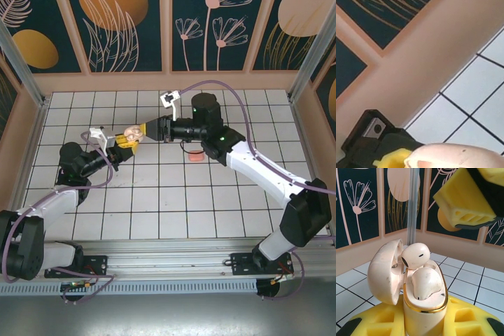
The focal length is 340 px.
Who is nearer to the camera, point <493, 123> or point <493, 24>? Answer in a sentence.
=> Looking at point <493, 123> and point <493, 24>, the camera sits closer to point <493, 123>.
I wonder if point <445, 69> is further away from the camera than point <343, 0>.
=> yep
If you measured from the camera, would point <336, 128> or point <440, 159> be closer? Answer in a sentence.
=> Comparing point <336, 128> and point <440, 159>, the smaller distance from the camera belongs to point <440, 159>.
What's the distance from my viewpoint to point <348, 90>? (Unit: millimetres) Answer in a sentence.
=> In this image, the depth of point <348, 90> is roughly 672 mm.
